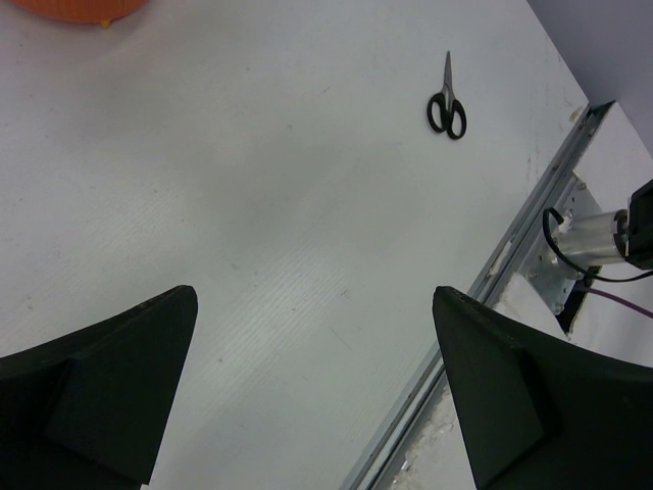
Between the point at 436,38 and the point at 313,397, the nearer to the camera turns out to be the point at 313,397.
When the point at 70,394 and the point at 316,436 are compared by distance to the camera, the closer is the point at 70,394.
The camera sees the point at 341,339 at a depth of 14.9 inches.
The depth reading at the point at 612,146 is 24.9 inches.
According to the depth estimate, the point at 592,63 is 25.1 inches from the camera.
